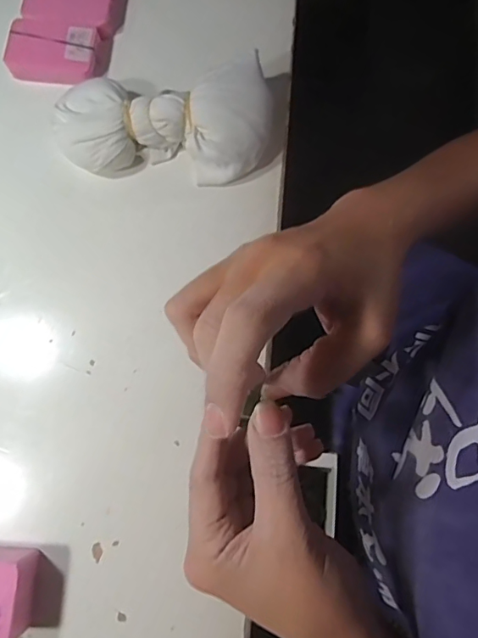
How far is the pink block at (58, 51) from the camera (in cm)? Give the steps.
Endpoints: (5, 46), (109, 61)
Physical size: about 8.6 cm
Apparent size = sqrt((109 - 5)^2 + (61 - 46)^2) = 105 px
Focal length: about 490 px
Depth = focal length * physical size / apparent size = 490 * 8.6 / 105 = 40.1 cm
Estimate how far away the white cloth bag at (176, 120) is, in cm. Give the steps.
Endpoints: (57, 145), (272, 108)
Physical size: about 16.6 cm
Apparent size = sqrt((272 - 57)^2 + (145 - 108)^2) = 218 px
Depth = focal length * physical size / apparent size = 490 * 16.6 / 218 = 37.3 cm
